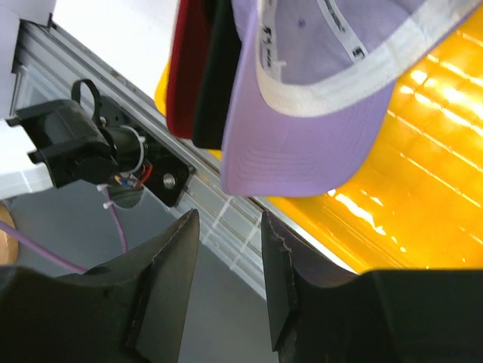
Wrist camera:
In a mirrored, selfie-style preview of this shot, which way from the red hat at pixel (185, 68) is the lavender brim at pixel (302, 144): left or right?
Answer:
left
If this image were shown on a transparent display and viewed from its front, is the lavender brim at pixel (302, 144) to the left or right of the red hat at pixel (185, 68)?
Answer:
right
